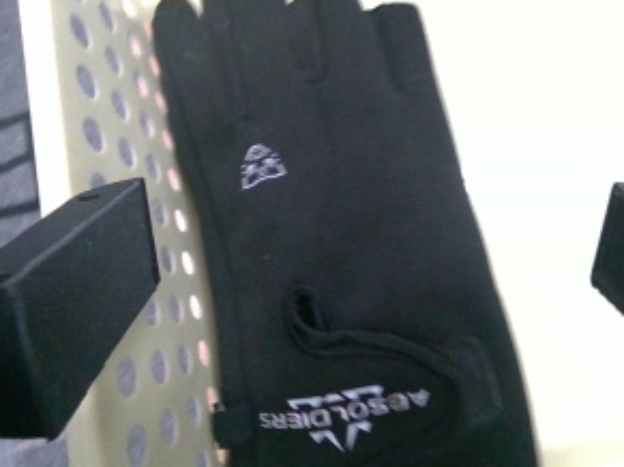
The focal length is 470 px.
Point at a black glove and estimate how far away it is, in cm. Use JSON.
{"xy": [372, 378], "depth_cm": 13.1}
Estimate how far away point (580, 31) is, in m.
0.184
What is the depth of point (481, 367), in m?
0.136
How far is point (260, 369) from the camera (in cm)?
13.8
